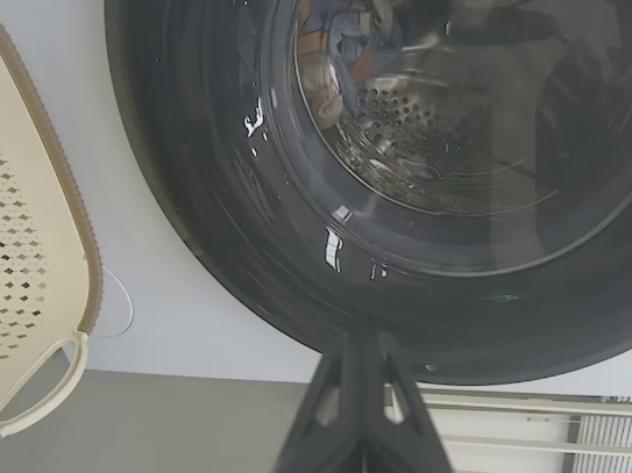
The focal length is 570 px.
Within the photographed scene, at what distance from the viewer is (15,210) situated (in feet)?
1.581

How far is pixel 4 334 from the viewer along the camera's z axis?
0.470 metres

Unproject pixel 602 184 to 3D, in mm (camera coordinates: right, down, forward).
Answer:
(201, -36, 385)

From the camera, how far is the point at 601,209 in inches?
15.13

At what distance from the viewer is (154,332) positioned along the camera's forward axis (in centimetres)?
56.5

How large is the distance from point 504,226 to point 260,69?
210 mm

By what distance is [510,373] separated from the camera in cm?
42.2

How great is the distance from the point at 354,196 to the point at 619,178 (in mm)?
194

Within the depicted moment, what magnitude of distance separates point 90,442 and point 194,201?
1.306ft

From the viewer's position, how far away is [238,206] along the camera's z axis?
412mm

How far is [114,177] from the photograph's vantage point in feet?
1.576

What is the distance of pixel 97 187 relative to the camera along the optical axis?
49.0 centimetres

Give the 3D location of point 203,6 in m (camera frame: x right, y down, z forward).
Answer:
(-0.070, -0.142, 0.363)

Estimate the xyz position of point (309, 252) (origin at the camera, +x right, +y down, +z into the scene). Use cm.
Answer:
(-0.5, 1.3, 42.8)

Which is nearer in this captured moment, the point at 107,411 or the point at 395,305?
the point at 395,305

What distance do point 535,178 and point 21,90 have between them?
0.378 metres

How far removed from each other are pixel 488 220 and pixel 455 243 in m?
0.030

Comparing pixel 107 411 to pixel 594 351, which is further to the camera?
pixel 107 411

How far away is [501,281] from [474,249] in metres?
0.032

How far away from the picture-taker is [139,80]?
0.388 metres
